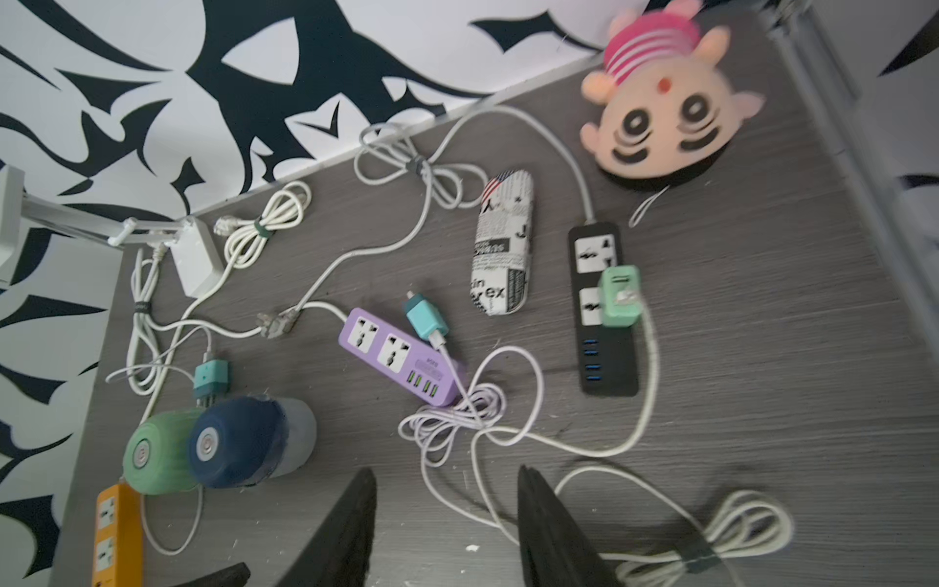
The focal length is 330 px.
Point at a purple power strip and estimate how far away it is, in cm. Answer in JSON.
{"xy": [406, 359], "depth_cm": 37.0}
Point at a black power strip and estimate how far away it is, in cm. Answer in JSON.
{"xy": [604, 347], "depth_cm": 30.1}
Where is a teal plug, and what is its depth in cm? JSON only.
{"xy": [422, 312], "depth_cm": 36.6}
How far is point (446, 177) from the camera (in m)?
0.45
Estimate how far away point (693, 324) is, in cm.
30.6
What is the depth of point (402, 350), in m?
0.37
